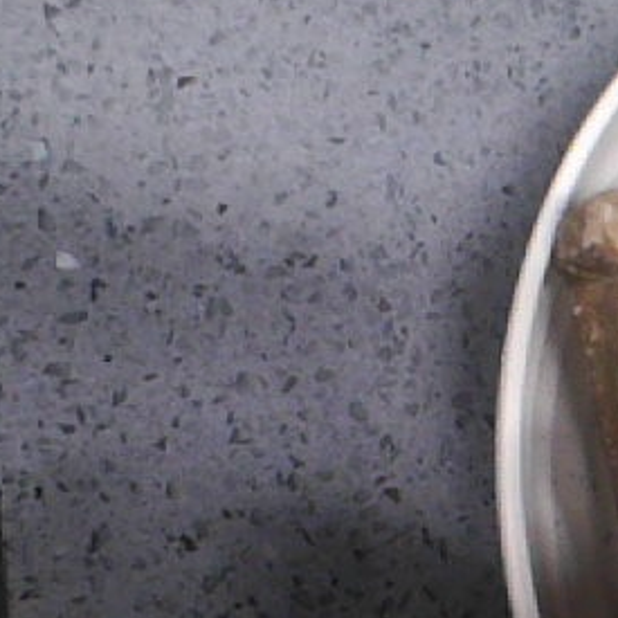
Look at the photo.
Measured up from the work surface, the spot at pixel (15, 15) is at 0 cm.
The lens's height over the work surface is 17 cm.
